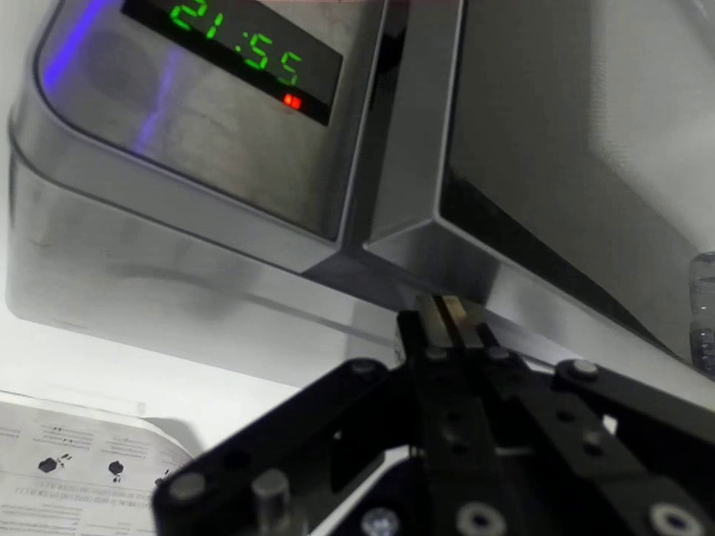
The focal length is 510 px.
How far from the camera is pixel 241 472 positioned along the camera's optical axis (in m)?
0.089

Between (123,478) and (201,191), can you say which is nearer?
(201,191)

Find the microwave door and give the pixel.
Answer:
(537,149)

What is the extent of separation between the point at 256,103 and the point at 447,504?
99mm

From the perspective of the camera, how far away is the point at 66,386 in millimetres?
355

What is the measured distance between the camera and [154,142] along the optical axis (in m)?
0.109

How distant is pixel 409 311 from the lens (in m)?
0.153

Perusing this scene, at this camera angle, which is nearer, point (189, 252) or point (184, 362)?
point (189, 252)

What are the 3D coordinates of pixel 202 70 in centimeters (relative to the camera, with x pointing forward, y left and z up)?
(11.9, 3.7, 4.7)

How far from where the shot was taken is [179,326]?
10.10 inches

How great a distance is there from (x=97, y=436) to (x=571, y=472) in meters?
0.365

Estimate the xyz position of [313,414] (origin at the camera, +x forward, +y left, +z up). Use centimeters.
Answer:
(10.4, 0.9, -3.0)

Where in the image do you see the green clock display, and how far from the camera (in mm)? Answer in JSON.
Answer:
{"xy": [233, 51], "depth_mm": 125}

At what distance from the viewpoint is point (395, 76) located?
0.146 m

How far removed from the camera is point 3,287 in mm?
346

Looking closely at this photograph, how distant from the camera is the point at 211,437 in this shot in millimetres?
402

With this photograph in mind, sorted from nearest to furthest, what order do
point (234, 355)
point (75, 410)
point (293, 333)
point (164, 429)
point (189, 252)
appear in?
point (189, 252)
point (293, 333)
point (234, 355)
point (75, 410)
point (164, 429)

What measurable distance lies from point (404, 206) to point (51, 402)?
0.339 meters

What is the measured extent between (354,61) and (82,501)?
354 mm
